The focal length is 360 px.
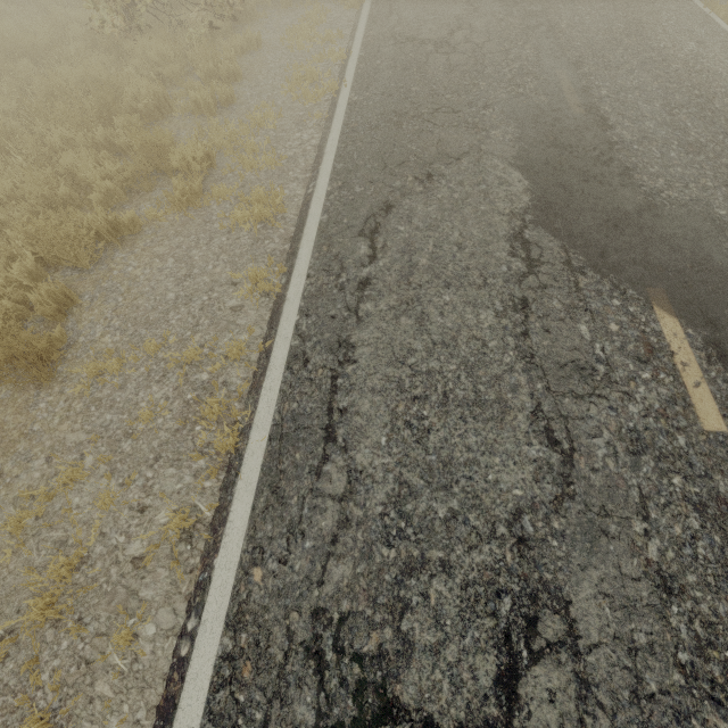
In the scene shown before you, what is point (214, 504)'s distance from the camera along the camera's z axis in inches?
112

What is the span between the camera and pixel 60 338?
3846 mm

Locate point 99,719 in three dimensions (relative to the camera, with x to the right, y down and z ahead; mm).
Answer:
(-1670, 2245, 2299)

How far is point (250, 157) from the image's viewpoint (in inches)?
212

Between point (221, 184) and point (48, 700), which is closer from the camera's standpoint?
point (48, 700)

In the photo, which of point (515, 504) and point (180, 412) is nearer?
point (515, 504)

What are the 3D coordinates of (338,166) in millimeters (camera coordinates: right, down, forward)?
(-361, -2787, 5141)

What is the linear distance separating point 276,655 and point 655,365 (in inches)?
145

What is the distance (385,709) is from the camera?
6.95 feet

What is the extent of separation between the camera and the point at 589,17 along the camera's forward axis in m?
7.38

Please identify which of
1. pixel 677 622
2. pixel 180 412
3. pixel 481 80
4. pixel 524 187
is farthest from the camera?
pixel 481 80

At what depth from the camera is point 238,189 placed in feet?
17.2

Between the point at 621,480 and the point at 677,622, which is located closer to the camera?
the point at 677,622

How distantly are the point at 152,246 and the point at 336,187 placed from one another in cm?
250

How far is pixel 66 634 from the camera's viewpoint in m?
2.56

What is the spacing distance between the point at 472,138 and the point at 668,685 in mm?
5971

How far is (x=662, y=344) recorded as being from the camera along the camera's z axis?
129 inches

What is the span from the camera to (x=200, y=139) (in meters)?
5.82

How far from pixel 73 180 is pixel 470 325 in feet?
21.5

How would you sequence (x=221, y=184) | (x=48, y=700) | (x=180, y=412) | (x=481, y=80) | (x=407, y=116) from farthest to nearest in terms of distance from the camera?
1. (x=481, y=80)
2. (x=407, y=116)
3. (x=221, y=184)
4. (x=180, y=412)
5. (x=48, y=700)

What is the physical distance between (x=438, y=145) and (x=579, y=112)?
2255mm

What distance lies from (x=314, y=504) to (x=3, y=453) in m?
2.93

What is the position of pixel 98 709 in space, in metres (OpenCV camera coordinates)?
(-1.69, 2.20, 2.32)
